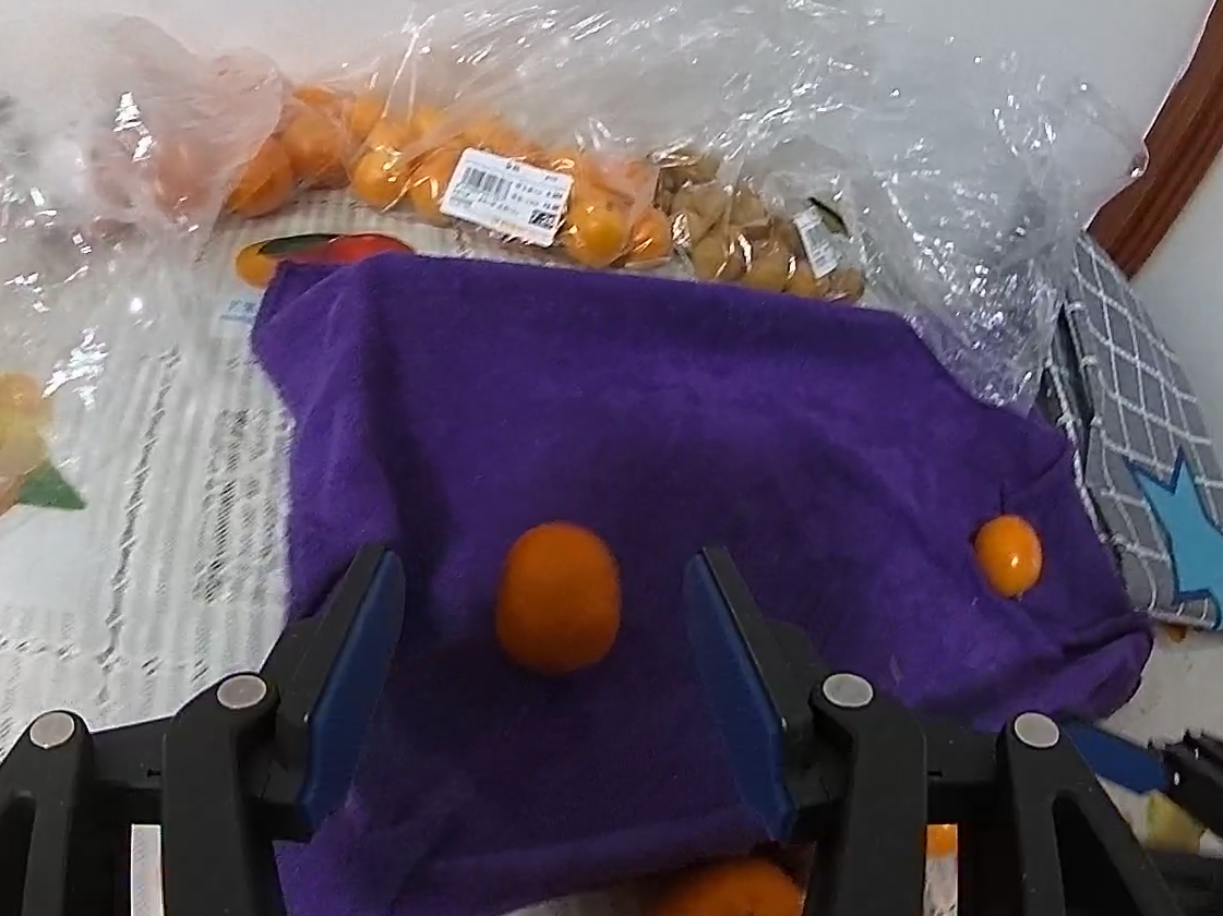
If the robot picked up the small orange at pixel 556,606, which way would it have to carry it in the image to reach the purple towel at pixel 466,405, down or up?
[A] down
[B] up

B

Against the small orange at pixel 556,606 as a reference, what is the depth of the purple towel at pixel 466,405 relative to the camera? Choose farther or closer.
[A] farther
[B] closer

A

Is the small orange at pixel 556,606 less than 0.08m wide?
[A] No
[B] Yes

B

